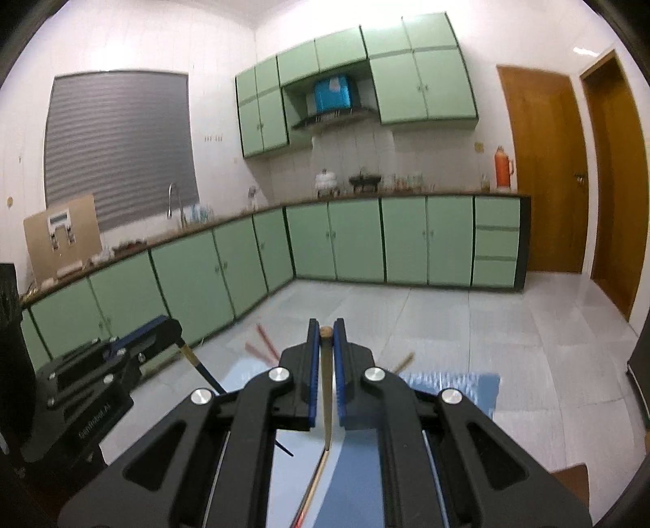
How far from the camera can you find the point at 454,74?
127.5cm

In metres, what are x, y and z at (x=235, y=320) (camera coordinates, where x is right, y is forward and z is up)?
(-0.729, 1.868, -0.436)

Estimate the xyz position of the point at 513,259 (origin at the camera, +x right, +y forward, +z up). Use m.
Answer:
(1.414, 1.493, 0.045)

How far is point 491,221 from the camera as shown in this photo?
150.0 centimetres

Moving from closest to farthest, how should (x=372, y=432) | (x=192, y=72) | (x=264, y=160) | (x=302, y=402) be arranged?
(x=302, y=402) < (x=372, y=432) < (x=192, y=72) < (x=264, y=160)

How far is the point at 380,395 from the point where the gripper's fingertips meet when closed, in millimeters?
60

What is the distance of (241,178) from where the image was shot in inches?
97.46

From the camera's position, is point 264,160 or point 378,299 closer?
point 378,299

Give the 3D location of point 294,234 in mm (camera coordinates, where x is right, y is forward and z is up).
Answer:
(-301, 2371, 299)

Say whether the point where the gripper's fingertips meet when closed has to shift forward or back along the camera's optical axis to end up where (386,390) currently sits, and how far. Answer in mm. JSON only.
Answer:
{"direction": "back", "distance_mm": 58}

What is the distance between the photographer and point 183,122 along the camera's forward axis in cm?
174.0

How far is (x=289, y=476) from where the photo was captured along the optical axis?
0.286 meters

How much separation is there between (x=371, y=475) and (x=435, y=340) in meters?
1.185

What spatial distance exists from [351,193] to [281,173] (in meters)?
1.039

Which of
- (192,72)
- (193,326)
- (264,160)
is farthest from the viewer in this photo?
(264,160)

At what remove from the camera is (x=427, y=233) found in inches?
70.19

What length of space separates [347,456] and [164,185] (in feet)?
7.261

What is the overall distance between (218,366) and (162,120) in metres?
2.054

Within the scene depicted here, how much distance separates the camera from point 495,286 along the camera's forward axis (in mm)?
1637

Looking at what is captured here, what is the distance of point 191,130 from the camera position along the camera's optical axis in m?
1.847

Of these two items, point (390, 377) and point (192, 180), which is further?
point (192, 180)

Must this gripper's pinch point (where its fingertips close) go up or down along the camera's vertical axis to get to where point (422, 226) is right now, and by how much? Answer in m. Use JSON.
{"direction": "up", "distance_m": 0.339}

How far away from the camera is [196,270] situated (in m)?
1.505

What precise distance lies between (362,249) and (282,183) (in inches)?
55.07

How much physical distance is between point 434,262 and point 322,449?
5.759 feet

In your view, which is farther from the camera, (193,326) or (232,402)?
(193,326)

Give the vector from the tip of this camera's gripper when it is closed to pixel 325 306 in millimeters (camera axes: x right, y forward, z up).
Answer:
(-5, 1787, -282)
